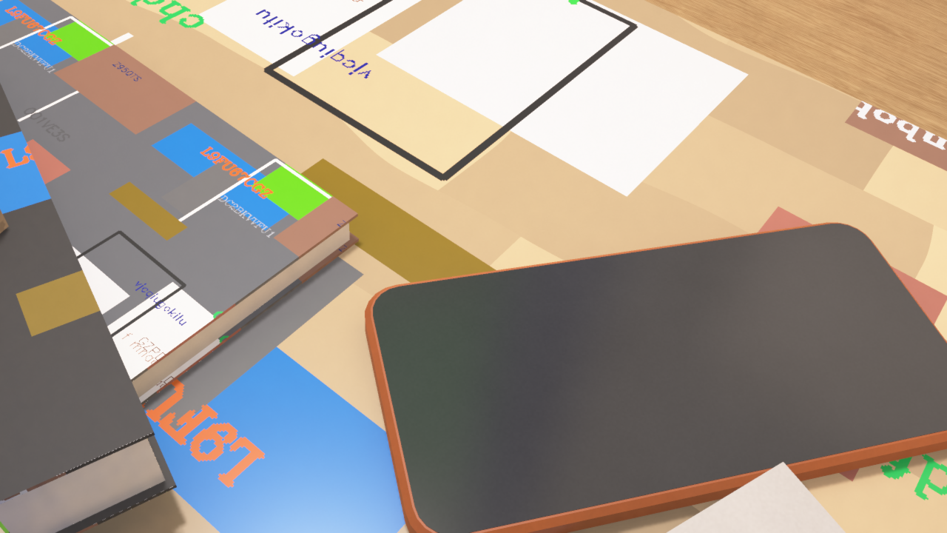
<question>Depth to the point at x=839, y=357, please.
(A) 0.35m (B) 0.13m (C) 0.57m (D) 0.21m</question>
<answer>D</answer>
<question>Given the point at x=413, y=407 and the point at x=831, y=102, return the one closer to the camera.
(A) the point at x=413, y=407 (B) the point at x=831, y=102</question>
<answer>A</answer>
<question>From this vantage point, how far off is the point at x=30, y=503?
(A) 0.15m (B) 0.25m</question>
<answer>A</answer>
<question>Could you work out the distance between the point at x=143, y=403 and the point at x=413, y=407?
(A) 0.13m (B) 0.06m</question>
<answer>B</answer>
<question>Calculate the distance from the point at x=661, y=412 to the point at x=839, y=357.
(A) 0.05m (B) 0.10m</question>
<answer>A</answer>
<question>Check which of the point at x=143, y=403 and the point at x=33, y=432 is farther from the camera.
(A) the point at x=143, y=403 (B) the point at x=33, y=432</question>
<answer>A</answer>
